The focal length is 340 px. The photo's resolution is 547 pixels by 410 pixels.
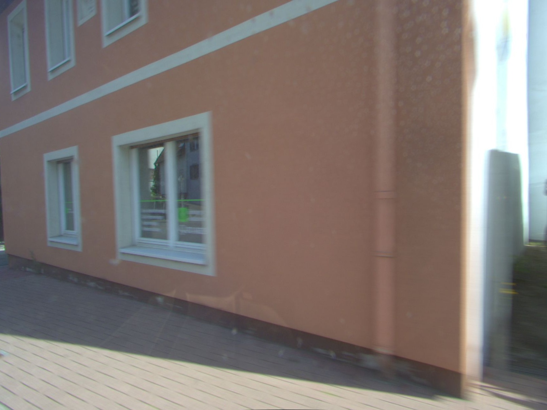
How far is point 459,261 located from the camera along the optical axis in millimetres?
4801

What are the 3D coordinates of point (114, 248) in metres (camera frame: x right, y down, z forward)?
(-2.46, 0.65, 5.26)

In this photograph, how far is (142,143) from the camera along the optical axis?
4.71 metres

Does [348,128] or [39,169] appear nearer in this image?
[348,128]

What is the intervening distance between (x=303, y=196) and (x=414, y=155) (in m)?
1.16

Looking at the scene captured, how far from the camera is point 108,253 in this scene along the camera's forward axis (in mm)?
5166

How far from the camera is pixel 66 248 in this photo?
6.14 metres

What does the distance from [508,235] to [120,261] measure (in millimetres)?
9832

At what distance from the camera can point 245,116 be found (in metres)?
3.32

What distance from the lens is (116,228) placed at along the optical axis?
5.48m

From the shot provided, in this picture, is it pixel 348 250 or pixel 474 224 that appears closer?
pixel 348 250

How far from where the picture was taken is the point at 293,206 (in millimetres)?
3015

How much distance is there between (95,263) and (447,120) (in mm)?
5523

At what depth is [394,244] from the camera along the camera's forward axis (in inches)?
107

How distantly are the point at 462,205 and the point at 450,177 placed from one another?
0.80m

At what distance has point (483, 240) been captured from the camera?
6.43 meters

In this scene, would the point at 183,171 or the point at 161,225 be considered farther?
the point at 161,225

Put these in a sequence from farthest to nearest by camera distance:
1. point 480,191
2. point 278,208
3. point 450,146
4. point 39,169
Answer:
point 39,169 > point 480,191 > point 450,146 > point 278,208

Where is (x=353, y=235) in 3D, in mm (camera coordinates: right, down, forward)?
(635, 230, 2641)

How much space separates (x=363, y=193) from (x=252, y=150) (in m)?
1.23

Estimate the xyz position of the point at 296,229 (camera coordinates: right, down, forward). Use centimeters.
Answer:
(21, 21, 298)

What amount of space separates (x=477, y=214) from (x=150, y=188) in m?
5.51

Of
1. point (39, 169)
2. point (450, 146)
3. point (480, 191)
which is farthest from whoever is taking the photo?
point (39, 169)
